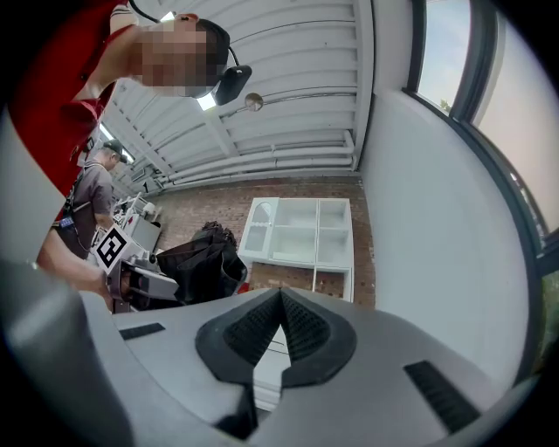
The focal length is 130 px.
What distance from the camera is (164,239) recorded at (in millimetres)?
2126

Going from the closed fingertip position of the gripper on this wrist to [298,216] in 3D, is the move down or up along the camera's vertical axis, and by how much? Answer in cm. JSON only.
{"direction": "up", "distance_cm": 10.9}

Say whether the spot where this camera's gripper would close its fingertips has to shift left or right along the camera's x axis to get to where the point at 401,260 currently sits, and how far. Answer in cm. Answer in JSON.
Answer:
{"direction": "right", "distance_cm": 87.1}

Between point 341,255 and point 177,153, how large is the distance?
139.05 inches

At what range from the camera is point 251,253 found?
1.20 metres

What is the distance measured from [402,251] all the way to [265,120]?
7.040 ft

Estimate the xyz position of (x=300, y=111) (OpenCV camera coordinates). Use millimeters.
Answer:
(266, -1431, 1415)

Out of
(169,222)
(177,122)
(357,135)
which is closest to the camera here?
(357,135)

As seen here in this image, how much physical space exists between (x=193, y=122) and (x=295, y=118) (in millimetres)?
1664

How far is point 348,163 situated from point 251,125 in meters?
1.48

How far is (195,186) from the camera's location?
2623mm

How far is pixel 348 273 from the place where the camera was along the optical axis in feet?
3.08

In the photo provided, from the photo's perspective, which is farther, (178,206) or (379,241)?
(178,206)

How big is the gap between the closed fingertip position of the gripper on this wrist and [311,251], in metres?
1.28

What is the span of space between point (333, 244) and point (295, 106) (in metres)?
1.74

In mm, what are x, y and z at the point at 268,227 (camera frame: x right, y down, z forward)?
(-114, 56, 1280)

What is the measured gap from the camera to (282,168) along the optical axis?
6.214ft

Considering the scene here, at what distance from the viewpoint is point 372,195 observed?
4.396ft

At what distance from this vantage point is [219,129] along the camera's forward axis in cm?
165.2

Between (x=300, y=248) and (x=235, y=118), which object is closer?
(x=300, y=248)

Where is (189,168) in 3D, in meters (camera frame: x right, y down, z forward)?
(-2.159, -1.273, 2.655)

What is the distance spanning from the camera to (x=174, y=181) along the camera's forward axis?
2531mm

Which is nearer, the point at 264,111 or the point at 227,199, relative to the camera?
the point at 264,111

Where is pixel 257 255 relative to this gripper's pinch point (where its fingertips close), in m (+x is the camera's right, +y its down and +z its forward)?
(-0.204, 0.254, 1.072)

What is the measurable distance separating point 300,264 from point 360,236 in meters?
0.80

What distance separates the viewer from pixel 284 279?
1.34 metres

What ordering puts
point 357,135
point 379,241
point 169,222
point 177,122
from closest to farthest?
point 379,241, point 357,135, point 177,122, point 169,222
